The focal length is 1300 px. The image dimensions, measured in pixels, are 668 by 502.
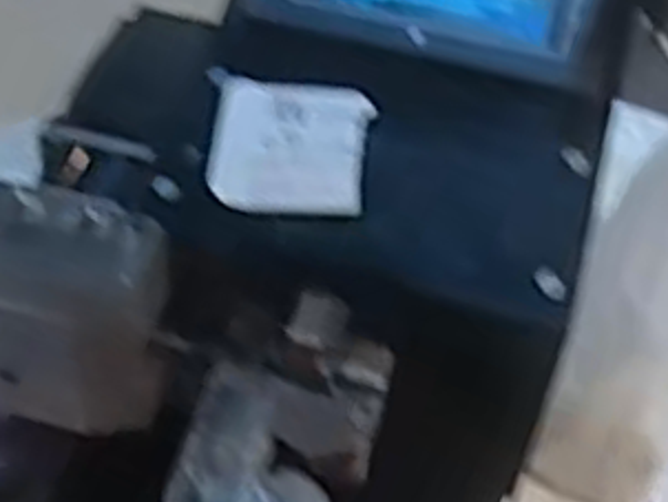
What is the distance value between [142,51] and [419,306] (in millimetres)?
162

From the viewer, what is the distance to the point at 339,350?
0.448 metres

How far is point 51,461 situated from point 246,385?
0.348 m

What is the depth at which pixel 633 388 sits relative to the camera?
747mm

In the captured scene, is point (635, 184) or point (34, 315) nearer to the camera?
point (34, 315)

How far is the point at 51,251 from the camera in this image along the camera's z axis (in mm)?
434

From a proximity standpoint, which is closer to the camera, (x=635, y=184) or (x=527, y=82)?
(x=527, y=82)

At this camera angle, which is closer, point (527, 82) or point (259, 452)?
point (259, 452)

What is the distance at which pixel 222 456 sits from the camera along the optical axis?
429 mm

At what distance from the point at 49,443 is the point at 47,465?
1.3 centimetres

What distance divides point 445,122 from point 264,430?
13.6 cm

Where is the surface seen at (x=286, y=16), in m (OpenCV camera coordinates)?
(-0.019, -0.092, 0.507)

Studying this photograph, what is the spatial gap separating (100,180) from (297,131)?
0.274 feet

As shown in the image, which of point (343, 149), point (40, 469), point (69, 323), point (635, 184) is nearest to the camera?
point (69, 323)

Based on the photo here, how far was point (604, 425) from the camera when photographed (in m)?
0.767

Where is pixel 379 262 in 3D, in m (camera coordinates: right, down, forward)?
(0.015, 0.004, 0.445)

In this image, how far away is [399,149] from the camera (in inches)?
18.71

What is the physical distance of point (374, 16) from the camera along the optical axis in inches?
19.85

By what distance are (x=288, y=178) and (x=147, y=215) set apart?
5.2 cm

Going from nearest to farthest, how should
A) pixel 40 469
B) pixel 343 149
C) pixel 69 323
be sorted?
pixel 69 323 → pixel 343 149 → pixel 40 469

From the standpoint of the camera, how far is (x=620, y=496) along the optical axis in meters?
0.799

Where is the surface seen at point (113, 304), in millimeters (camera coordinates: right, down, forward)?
(-73, 17, 429)

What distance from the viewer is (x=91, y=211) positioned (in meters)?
0.435
